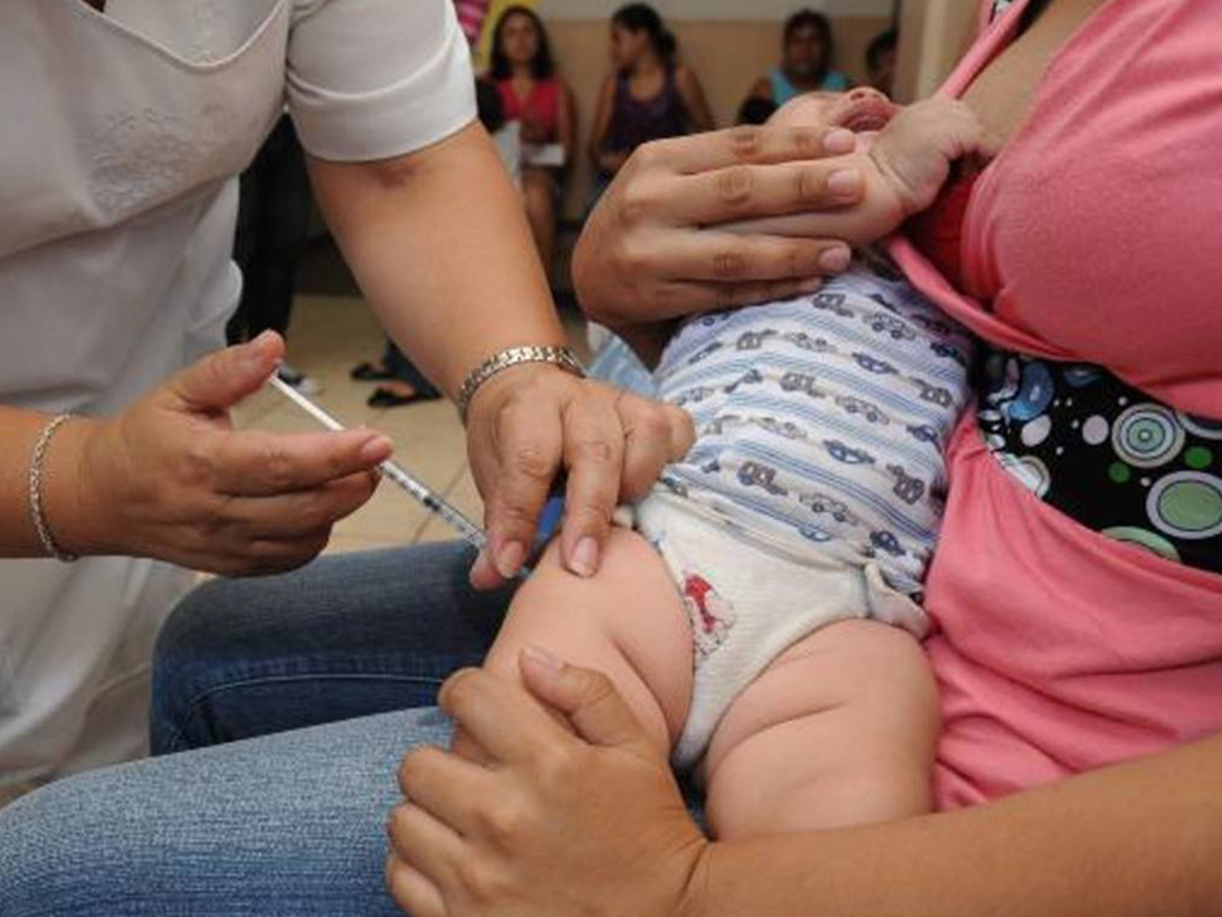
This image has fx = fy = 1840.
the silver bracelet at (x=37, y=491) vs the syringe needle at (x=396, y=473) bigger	the syringe needle
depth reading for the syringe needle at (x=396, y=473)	37 in
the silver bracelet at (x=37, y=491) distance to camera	34 in
